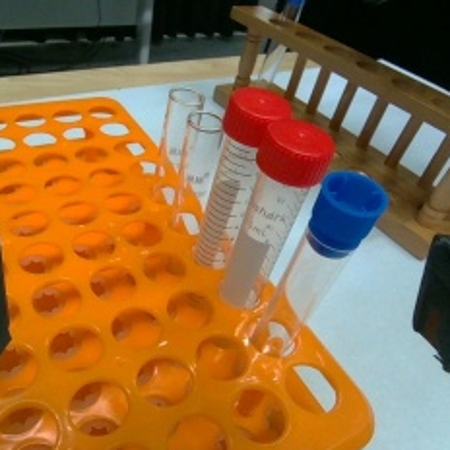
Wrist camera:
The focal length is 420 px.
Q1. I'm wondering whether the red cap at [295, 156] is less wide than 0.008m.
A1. no

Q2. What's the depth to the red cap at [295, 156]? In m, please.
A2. ~0.115m

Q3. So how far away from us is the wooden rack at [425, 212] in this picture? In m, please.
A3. ~0.275m

